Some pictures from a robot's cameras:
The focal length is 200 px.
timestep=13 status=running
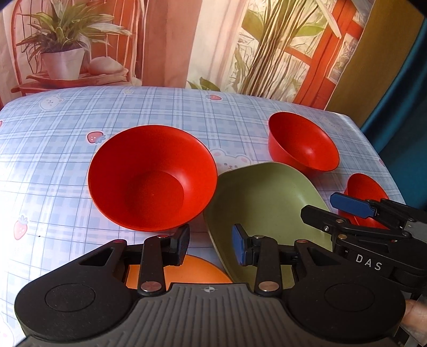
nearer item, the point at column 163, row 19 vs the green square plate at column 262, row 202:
the green square plate at column 262, row 202
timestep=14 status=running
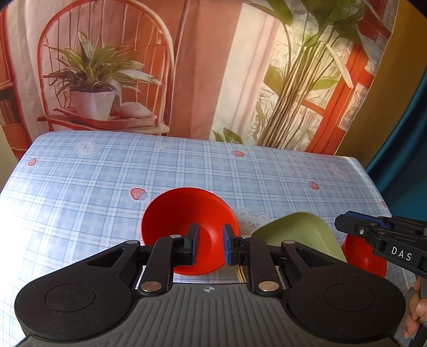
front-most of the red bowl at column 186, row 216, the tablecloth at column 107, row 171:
the red bowl
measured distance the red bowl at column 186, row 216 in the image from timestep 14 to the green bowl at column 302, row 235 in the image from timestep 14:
0.165 meters
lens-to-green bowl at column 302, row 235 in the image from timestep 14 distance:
0.256 meters
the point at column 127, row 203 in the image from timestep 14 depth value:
0.275 meters
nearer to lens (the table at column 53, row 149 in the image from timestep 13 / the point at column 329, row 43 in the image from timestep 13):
the table at column 53, row 149 in the image from timestep 13
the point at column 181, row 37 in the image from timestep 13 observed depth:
0.332 meters
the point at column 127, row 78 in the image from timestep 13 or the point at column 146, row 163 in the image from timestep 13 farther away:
the point at column 127, row 78 in the image from timestep 13
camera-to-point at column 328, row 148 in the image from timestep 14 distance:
0.494 meters
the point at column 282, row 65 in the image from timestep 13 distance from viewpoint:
0.377 meters
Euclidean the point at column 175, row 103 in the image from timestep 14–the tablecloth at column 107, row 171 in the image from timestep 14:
0.230 meters
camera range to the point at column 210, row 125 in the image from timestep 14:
0.487 meters
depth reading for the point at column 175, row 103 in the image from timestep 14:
0.442 meters
